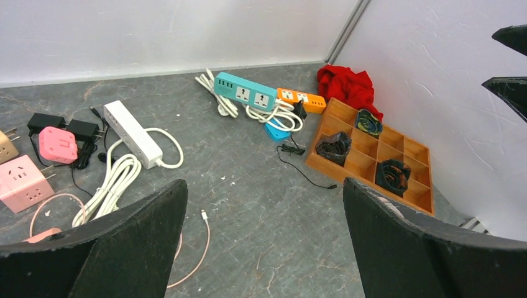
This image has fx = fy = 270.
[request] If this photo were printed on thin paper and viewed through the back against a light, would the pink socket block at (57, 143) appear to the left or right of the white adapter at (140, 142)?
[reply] right
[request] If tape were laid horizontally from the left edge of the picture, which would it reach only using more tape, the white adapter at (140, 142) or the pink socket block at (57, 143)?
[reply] the white adapter
